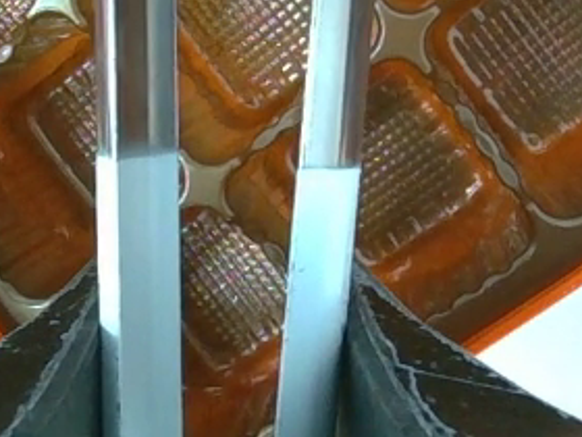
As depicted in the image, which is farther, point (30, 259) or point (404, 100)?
point (404, 100)

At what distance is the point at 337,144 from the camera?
0.11m

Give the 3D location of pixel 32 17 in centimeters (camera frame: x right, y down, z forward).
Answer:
(-4.6, -3.6, 15.5)

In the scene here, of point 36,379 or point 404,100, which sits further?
point 404,100

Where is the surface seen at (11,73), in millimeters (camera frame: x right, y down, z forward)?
(-56, -29, 175)

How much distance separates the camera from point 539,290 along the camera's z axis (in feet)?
0.49

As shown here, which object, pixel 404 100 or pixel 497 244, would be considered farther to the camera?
pixel 404 100

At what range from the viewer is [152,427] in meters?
0.11

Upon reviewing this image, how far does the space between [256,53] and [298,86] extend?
0.039ft

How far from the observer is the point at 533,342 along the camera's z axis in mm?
210

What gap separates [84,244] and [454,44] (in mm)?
90

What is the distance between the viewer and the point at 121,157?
10.2 centimetres

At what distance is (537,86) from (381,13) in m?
0.04

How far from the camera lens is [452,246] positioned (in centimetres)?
19.4

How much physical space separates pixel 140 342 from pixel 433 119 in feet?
0.35

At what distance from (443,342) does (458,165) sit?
0.10m

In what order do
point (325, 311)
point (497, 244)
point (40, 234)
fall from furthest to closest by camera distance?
1. point (40, 234)
2. point (497, 244)
3. point (325, 311)

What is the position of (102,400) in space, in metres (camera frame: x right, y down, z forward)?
(-0.021, 0.020, 0.102)

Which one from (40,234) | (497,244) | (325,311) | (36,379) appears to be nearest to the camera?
(36,379)

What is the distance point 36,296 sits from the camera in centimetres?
16.7

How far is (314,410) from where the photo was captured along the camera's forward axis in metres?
0.11

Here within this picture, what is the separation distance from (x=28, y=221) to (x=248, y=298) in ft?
0.17

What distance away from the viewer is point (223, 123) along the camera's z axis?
18.7 centimetres
